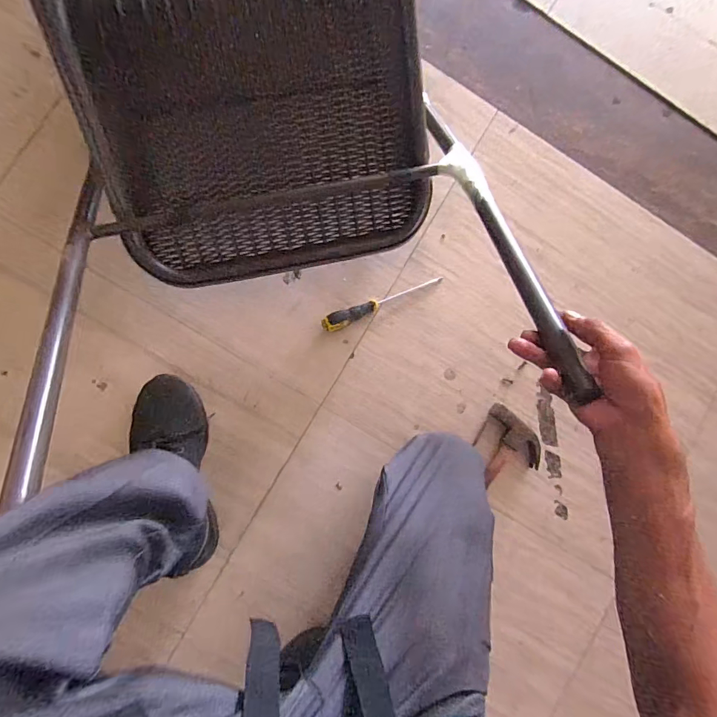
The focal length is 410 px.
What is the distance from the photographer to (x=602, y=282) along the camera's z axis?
74.2cm

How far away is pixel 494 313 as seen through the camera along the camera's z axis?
0.686 meters

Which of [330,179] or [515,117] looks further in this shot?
[515,117]

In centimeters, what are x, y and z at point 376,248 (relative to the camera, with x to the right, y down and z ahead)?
(2.8, -17.0, 64.0)

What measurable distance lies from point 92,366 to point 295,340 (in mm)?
303

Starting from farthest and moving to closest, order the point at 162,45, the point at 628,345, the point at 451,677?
the point at 162,45 → the point at 451,677 → the point at 628,345

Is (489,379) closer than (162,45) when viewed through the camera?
No

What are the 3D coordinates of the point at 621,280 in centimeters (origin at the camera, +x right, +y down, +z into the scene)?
(46.8, -14.0, 73.9)

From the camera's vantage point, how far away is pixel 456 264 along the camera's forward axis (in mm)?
689

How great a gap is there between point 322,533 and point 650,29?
1.065 meters

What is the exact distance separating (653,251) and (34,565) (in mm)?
927

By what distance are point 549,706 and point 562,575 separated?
0.670 feet

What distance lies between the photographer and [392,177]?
1.951ft

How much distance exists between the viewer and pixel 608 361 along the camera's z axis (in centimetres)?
36.1

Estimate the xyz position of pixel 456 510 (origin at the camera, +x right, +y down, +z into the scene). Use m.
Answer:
(0.120, 0.186, 0.507)

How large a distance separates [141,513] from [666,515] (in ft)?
1.557

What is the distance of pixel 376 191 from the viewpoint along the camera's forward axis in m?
0.600

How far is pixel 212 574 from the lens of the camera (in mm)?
624

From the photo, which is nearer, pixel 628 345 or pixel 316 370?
pixel 628 345

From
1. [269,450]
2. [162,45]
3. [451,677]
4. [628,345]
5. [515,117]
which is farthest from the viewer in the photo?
[515,117]

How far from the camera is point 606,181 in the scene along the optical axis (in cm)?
75.5

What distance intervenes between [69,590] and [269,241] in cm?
46.4

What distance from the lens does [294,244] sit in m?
0.608
